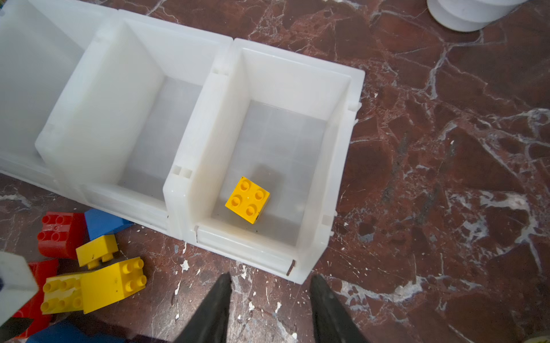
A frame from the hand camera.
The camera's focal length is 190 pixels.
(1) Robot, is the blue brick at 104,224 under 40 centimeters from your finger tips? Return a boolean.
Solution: True
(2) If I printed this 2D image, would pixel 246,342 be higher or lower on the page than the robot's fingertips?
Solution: Lower
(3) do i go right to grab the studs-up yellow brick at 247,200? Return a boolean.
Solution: False
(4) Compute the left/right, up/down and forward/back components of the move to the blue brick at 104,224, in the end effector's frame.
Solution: Left by 17.7 centimeters, then down by 5.6 centimeters, then forward by 10.6 centimeters
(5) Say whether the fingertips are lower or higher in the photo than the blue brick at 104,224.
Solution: Lower
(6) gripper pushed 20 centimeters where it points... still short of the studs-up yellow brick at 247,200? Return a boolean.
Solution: False
